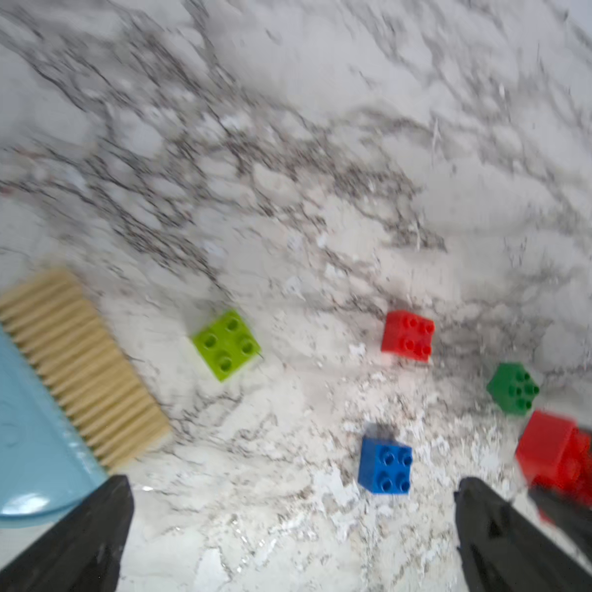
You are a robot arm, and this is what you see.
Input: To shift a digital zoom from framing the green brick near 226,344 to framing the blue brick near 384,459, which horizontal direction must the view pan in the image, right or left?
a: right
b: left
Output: a
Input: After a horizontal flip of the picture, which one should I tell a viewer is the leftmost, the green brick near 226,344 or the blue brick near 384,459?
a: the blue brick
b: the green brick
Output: a
